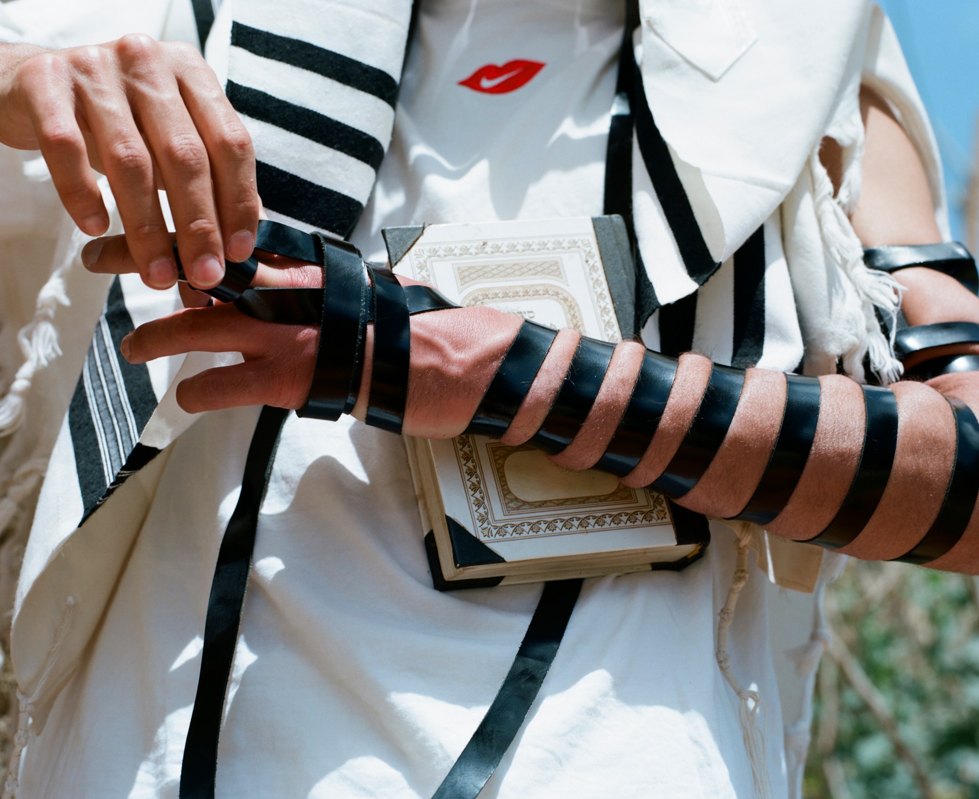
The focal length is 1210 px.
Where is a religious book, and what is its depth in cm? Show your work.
Pixel: (522, 484)
Endpoints: (513, 222), (551, 578)
Span in pixels = sqrt((551 - 513)^2 + (578 - 222)^2) = 358 px
Real span ≈ 18.5 cm
Depth = focal length * real span / span in pixels = 1210 * 18.5 / 358 = 62.5 cm
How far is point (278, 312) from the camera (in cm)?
56.1
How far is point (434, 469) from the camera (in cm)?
60.9
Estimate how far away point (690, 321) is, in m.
0.67
